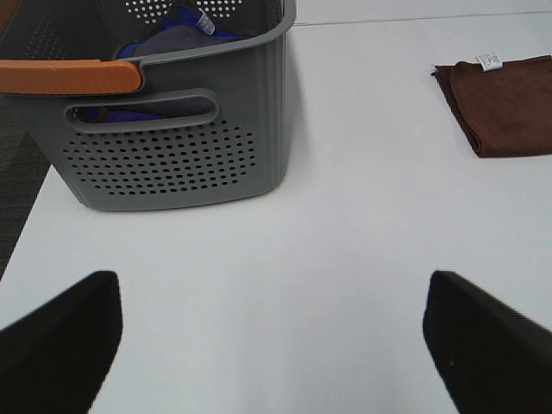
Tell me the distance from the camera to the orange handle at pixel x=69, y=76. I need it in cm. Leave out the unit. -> 30.6
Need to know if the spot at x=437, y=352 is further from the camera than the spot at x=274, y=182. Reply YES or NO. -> NO
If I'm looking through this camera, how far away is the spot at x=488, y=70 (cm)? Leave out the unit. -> 56.2
